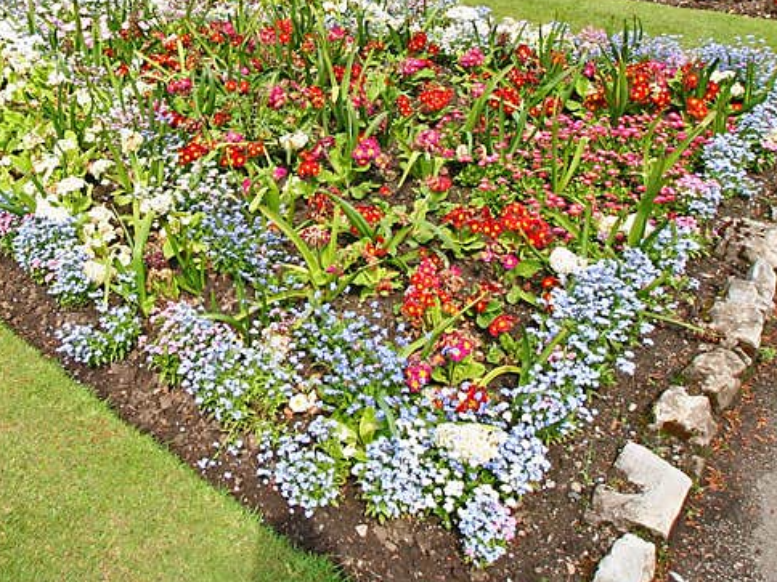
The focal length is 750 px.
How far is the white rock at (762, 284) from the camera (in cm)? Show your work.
Opposite edges: (750, 267), (773, 303)
Physical size ≈ 19.3 cm
Apparent size = √((773 − 750)² + (303 − 267)²) = 43 px
Distance from the camera = focal length × physical size / apparent size = 750 × 19.3 / 43 = 336.6 cm
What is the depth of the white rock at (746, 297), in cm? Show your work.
Opposite edges: (726, 289), (772, 304)
Physical size ≈ 21.4 cm
Apparent size = √((772 − 726)² + (304 − 289)²) = 48 px
Distance from the camera = focal length × physical size / apparent size = 750 × 21.4 / 48 = 334.4 cm
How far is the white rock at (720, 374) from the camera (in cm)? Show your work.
Opposite edges: (747, 359), (716, 409)
Physical size ≈ 22.8 cm
Apparent size = √((747 − 716)² + (409 − 359)²) = 59 px
Distance from the camera = focal length × physical size / apparent size = 750 × 22.8 / 59 = 289.8 cm
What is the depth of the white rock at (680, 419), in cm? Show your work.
Opposite edges: (653, 408), (716, 433)
Physical size ≈ 24.8 cm
Apparent size = √((716 − 653)² + (433 − 408)²) = 68 px
Distance from the camera = focal length × physical size / apparent size = 750 × 24.8 / 68 = 273.5 cm
